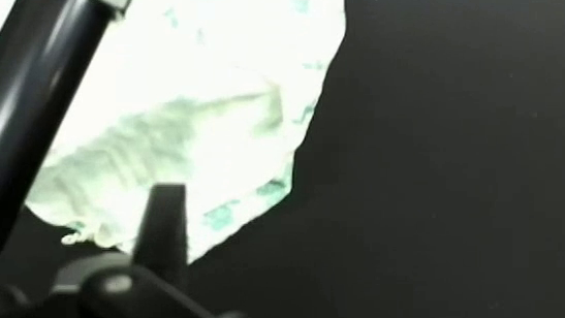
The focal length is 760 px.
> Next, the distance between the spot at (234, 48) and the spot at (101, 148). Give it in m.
About 0.068 m, straight-line.
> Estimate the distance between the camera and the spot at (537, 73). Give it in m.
Roughly 0.334 m.
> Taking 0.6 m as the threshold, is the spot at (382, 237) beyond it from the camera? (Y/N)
N
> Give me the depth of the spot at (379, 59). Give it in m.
It's 0.325 m away.
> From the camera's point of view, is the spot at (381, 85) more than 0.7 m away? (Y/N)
N
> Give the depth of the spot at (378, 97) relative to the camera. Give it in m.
Around 0.330 m.
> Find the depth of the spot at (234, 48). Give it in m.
Maybe 0.288 m.
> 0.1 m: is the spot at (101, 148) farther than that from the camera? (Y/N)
Y
